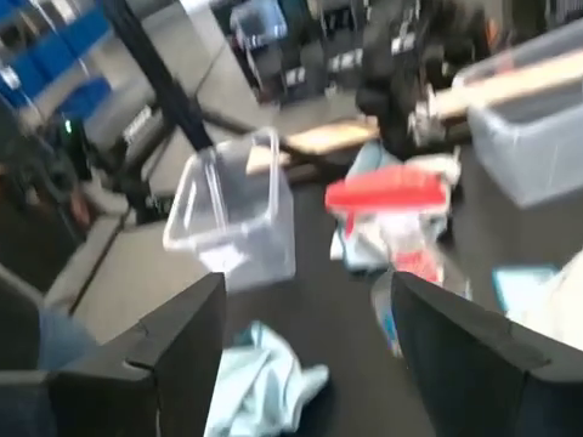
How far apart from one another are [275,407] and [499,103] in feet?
1.684

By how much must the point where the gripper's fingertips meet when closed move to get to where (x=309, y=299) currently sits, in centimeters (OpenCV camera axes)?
(2.1, 10.6, 50.4)

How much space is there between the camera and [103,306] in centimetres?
215.5

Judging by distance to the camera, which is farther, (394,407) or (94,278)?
(94,278)

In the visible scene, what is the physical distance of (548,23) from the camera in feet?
6.235

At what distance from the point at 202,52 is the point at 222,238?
14.228 ft

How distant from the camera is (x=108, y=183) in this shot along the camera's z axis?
0.864 m

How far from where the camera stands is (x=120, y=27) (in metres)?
0.621

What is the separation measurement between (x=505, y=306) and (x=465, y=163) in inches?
11.60

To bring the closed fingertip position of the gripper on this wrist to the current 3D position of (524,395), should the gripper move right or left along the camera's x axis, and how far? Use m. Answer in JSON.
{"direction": "right", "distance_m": 0.029}

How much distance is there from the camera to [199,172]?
745 millimetres

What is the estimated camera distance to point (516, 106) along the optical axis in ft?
1.890

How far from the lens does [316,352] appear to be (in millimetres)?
544

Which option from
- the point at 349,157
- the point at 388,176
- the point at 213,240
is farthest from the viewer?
the point at 349,157

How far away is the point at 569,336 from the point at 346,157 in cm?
50.5

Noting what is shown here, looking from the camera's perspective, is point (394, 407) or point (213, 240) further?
point (213, 240)

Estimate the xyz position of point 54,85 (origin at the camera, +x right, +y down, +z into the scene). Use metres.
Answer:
(-2.098, -1.173, 3.342)

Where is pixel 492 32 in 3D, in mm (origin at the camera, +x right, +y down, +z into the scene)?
(829, -772, 1661)

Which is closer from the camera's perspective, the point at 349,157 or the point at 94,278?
the point at 349,157

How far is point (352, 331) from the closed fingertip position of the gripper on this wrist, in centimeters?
46.4

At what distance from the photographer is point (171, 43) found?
16.066 feet

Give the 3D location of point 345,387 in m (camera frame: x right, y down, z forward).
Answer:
(0.067, 0.213, 0.494)

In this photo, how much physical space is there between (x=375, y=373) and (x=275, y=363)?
0.127 m

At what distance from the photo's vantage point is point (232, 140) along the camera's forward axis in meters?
0.781

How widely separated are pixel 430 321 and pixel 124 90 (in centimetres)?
443.9

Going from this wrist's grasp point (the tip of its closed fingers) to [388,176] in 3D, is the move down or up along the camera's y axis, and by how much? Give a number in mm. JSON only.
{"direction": "up", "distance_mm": 53}

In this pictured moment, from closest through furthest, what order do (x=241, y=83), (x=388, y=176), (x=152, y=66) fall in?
(x=388, y=176), (x=152, y=66), (x=241, y=83)
